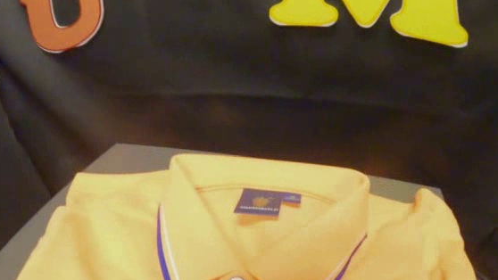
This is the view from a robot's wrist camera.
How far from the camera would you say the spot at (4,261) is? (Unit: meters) roughly 0.141 meters
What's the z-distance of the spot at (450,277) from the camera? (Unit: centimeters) roughly 12.8 centimeters
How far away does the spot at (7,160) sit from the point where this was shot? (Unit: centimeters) roughly 65.5 centimeters
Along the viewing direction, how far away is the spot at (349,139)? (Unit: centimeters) roughly 58.3 centimeters
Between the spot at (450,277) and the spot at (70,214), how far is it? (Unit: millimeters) roughly 272 millimeters
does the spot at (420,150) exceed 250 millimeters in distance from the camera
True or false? true
